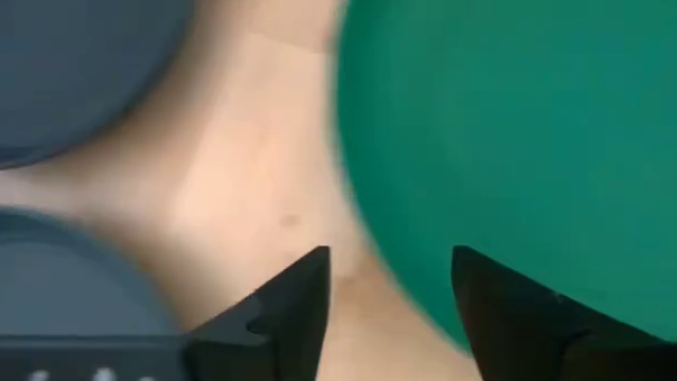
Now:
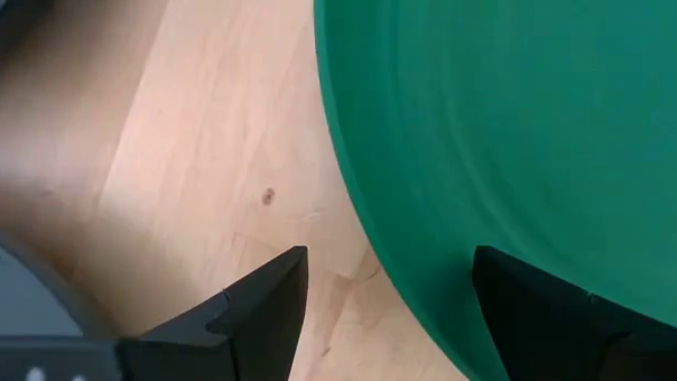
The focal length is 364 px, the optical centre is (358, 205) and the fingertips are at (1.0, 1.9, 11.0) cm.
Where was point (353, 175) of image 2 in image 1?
[355, 194]
